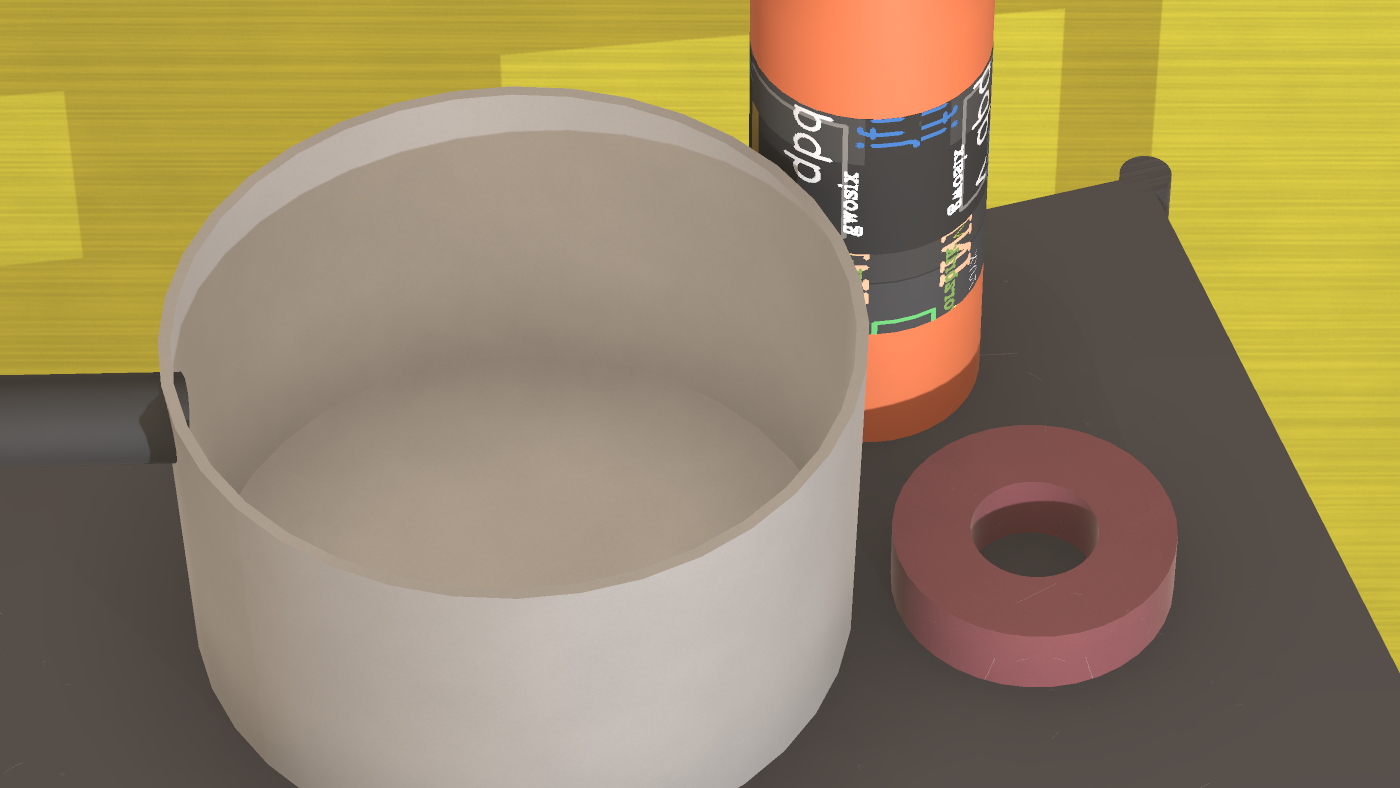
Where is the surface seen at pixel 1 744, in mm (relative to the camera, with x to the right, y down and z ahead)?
(-171, 86, 1428)

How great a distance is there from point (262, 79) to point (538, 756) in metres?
0.571

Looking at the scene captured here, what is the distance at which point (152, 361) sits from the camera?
2.003 meters

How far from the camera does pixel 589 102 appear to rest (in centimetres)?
144.7

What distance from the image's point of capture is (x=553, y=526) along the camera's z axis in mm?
1471

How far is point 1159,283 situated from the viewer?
1535 millimetres

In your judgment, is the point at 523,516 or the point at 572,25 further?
the point at 572,25

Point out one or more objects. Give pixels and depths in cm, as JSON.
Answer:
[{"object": "pot", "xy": [503, 437], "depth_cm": 149.3}]

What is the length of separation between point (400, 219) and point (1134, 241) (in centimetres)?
20.6

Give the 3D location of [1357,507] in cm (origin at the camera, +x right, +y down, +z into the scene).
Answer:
(23.2, 4.0, 205.9)

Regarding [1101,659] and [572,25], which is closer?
[1101,659]

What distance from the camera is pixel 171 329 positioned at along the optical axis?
4.570ft

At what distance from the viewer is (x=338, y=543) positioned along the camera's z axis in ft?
4.816

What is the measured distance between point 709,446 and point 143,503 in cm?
14.5

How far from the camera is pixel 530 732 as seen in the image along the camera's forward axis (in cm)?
137.0

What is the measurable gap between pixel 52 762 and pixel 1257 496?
31.2 cm

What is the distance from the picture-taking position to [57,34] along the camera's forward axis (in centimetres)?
189.1

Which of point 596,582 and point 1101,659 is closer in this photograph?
point 596,582
